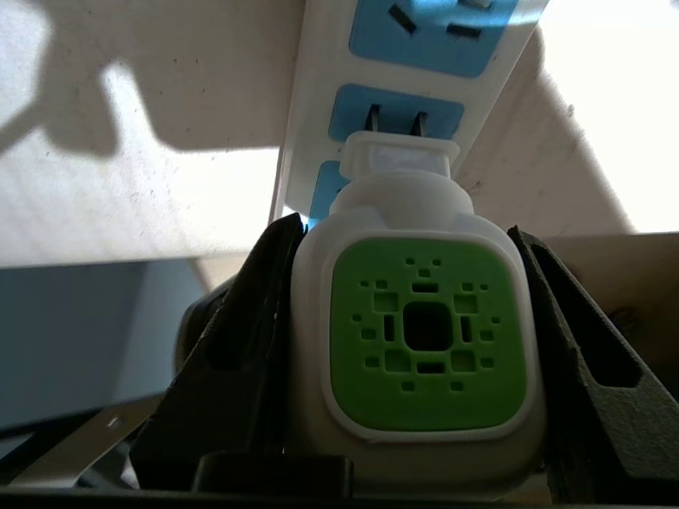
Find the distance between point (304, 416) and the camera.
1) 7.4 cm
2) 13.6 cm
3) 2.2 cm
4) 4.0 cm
1
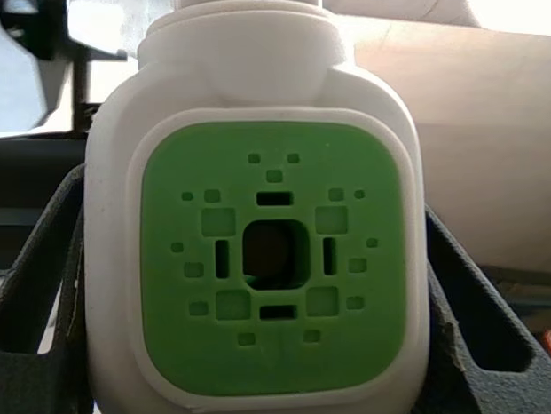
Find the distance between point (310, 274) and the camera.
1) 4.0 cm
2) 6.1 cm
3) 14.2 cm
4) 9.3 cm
4
